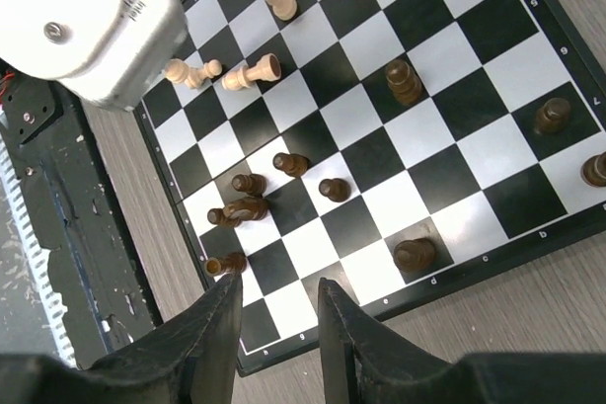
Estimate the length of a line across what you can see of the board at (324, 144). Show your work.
Actual size ≈ 28.0 cm
Opposite edges: (174, 205), (583, 41)
Apparent size = sqrt((583 - 174)^2 + (205 - 41)^2) = 441 px
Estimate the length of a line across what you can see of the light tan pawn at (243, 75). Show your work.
Actual size ≈ 4.3 cm
Opposite edges: (222, 83), (279, 64)
Apparent size = sqrt((279 - 222)^2 + (83 - 64)^2) = 60 px
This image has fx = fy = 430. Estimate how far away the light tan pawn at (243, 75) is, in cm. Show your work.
Distance = focal length * actual size / apparent size = 430 * 4.3 / 60 = 30.8 cm
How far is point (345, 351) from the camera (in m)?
0.082
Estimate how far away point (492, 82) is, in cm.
24.0
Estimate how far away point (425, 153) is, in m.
0.256
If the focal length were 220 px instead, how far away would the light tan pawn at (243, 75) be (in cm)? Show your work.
Distance = focal length * actual size / apparent size = 220 * 4.3 / 60 = 15.8 cm
